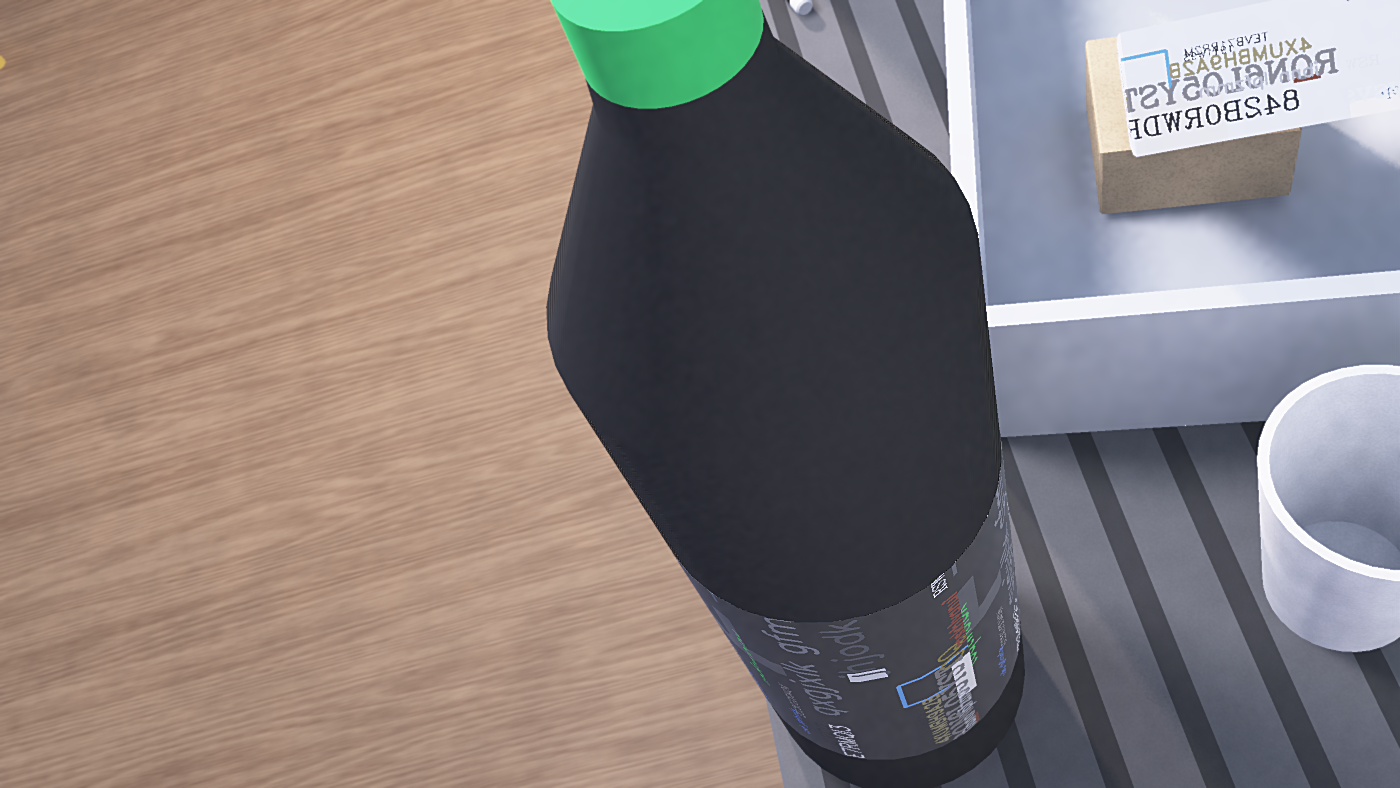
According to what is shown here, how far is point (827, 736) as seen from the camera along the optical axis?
1.242 feet

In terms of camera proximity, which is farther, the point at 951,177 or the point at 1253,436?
the point at 1253,436

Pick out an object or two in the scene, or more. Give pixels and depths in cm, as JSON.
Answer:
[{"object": "bottle", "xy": [795, 381], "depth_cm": 22.0}]

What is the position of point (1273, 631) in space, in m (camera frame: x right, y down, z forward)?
(0.189, 0.078, 0.417)

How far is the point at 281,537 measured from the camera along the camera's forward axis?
1294mm

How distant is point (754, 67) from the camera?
19.5cm

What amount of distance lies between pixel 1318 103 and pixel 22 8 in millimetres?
2046

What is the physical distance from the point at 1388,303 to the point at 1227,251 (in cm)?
10.4

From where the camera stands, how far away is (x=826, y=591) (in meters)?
0.28

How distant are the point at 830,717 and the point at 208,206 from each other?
1.43 metres

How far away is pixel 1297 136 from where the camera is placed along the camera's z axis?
469 millimetres

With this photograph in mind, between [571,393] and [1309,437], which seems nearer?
[571,393]

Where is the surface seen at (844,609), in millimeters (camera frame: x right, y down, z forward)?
(33, 49, 287)

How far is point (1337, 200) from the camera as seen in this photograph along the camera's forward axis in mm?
492

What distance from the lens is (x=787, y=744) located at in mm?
438

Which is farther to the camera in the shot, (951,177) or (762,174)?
(951,177)

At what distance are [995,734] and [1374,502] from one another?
0.475 feet

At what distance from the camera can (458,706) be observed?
3.759 ft
